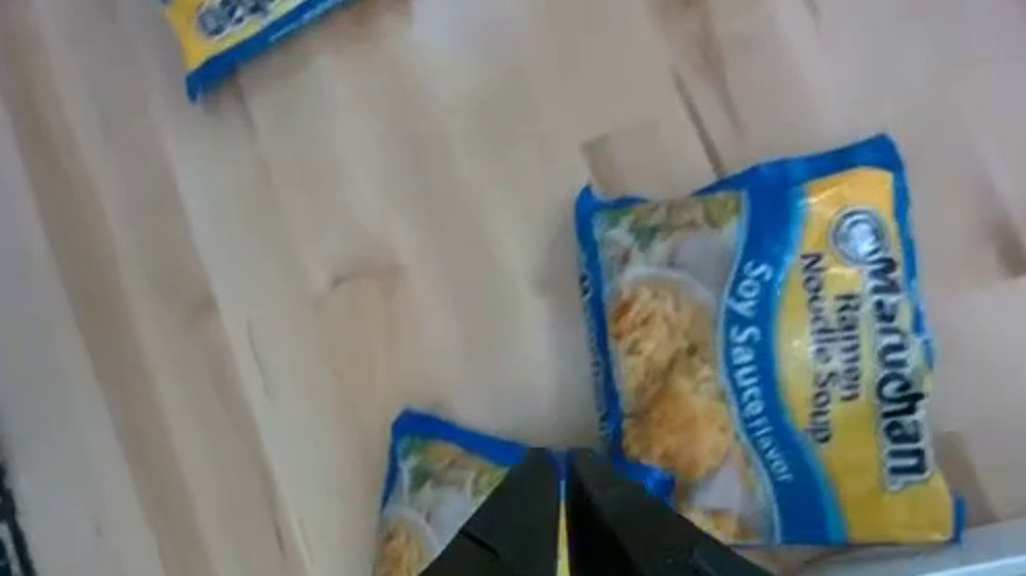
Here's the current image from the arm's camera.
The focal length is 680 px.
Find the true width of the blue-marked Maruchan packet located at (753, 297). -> The blue-marked Maruchan packet located at (753, 297): about 11.3 centimetres.
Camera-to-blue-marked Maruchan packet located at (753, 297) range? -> 22.9 centimetres from the camera.
